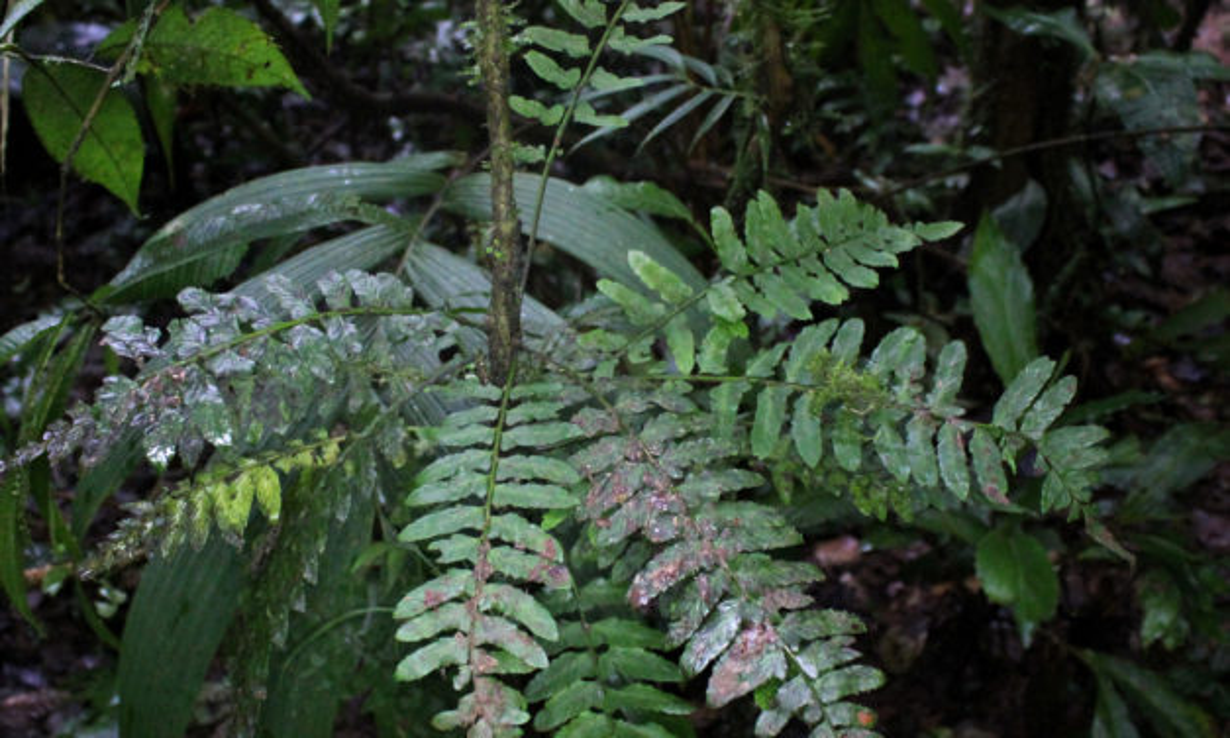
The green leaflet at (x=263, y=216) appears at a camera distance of 0.91m.
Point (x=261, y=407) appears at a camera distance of 0.72m.
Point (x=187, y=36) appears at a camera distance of 0.85m.
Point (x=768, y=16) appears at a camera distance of 1.11m.
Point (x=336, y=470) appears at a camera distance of 0.75m.
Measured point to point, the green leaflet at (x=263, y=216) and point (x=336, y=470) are 0.24m apart.
